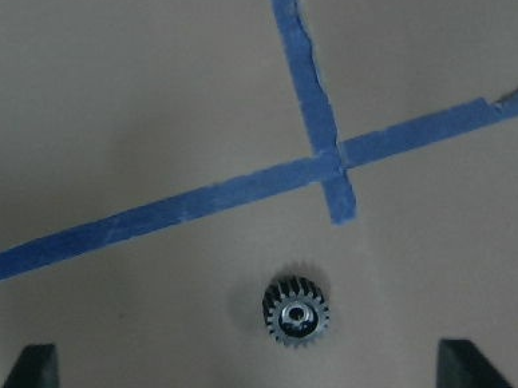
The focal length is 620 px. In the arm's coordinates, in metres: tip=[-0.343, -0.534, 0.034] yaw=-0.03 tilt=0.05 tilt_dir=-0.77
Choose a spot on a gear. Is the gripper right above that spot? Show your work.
Gear: pixel (293, 301)
Where the gripper would land: (226, 277)
Offset right in the image ≈ 0.022 m
Offset up in the image ≈ -0.006 m
Image right, in the arm's axes = (cos(yaw), sin(yaw)) = (cos(-0.03), sin(-0.03)) = (1.000, -0.030)
Image up, in the arm's axes = (-sin(yaw), cos(yaw)) = (0.030, 1.000)
Move = offset right × image right + offset up × image up = 0.022 × (1.000, -0.030) + (-0.006) × (0.030, 1.000) = (0.022, -0.007) m
Target = tip + move = (-0.343, -0.534) + (0.022, -0.007) = (-0.321, -0.541) m
Length of the move = √(0.022² + (-0.007)²) = 0.023 m
Lined up (within 0.02 m)? 0.023 ≥ 0.02, so no
